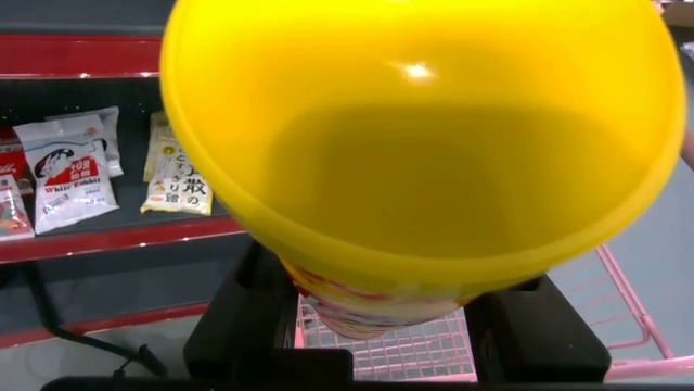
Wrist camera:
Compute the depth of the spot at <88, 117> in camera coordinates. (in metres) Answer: About 0.733 metres
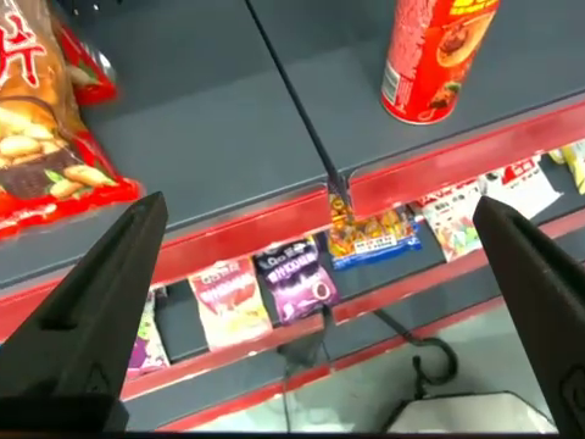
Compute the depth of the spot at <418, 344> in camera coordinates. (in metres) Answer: About 1.066 metres
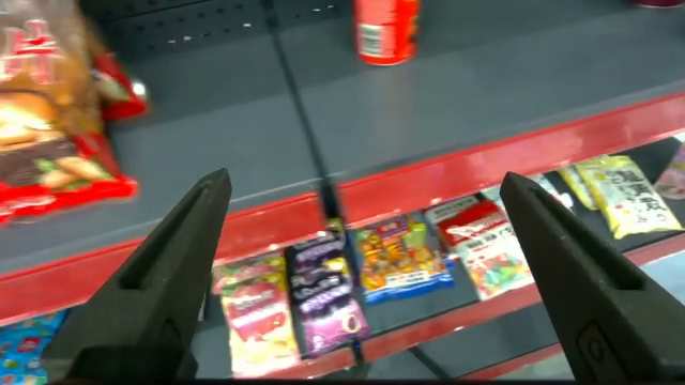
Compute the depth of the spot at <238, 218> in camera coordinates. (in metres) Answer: About 0.276 metres
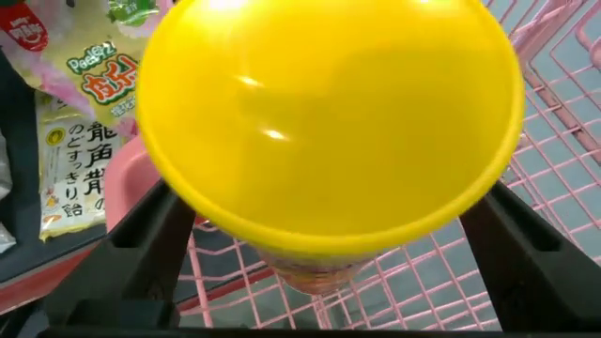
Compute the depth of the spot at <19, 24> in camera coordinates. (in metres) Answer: About 0.271 metres
